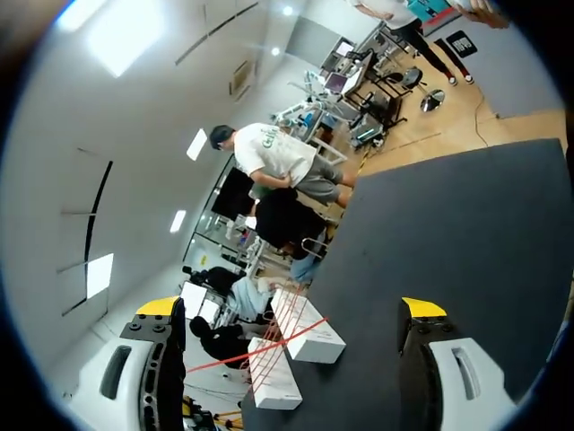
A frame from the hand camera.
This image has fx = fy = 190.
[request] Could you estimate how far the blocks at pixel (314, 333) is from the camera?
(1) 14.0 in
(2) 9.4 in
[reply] (1) 14.0 in
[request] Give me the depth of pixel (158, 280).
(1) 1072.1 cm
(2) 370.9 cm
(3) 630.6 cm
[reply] (2) 370.9 cm
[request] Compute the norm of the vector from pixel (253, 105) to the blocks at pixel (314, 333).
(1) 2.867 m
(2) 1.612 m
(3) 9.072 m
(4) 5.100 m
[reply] (4) 5.100 m
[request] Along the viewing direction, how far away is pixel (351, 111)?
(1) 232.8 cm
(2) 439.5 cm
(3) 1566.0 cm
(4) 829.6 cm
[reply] (1) 232.8 cm
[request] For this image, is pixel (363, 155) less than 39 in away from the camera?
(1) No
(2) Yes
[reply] (1) No
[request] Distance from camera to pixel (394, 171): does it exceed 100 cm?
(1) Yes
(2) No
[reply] (2) No
